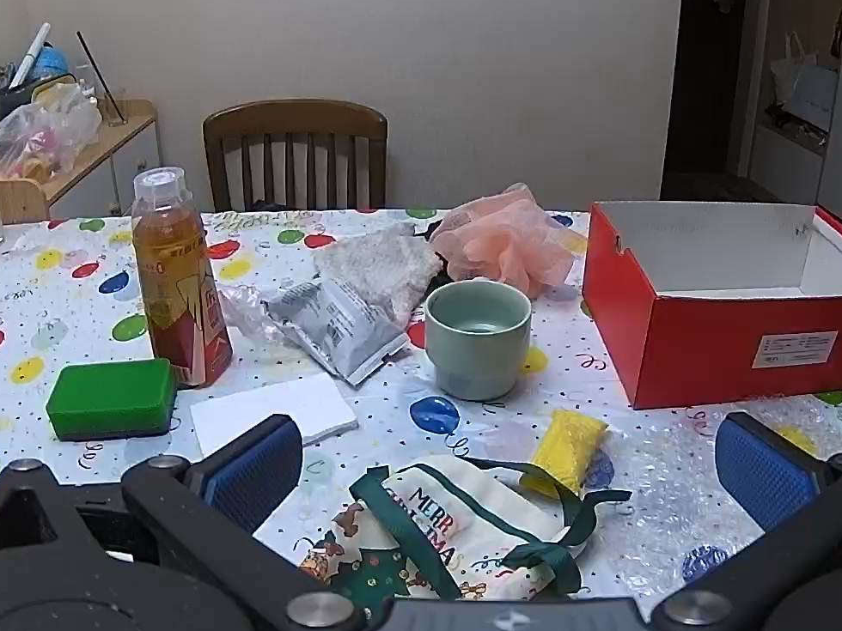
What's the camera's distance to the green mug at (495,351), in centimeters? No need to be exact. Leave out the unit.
50
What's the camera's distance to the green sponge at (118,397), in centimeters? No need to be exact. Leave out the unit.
44
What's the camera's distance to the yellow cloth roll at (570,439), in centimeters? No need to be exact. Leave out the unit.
46
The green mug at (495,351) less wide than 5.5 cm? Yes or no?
No
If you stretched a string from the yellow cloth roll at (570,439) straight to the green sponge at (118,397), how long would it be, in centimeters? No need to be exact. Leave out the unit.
36
